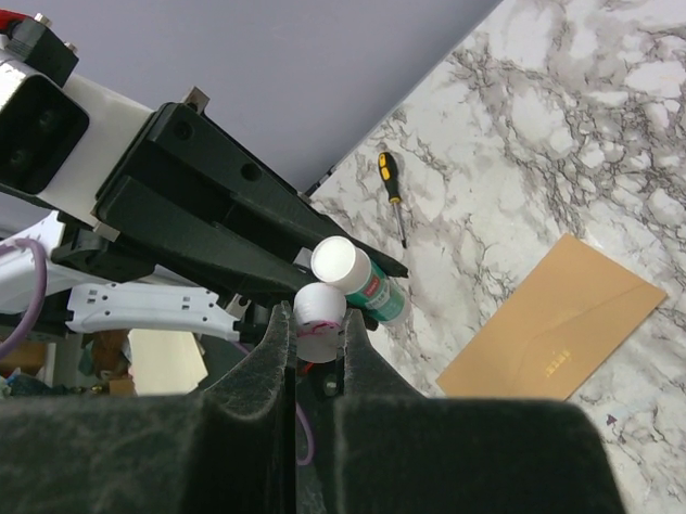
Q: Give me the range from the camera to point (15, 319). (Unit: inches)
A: About 17in.
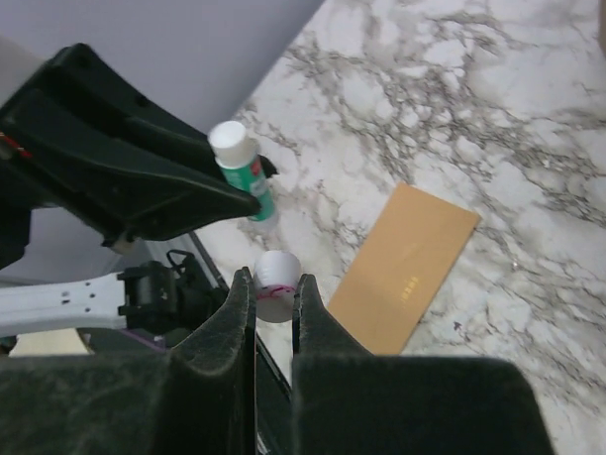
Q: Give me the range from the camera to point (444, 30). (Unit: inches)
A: About 21in.
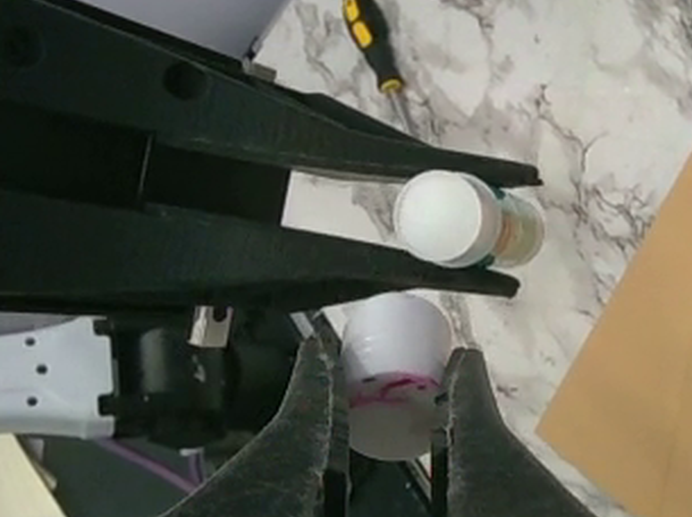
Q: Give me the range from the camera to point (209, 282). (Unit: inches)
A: About 8in.
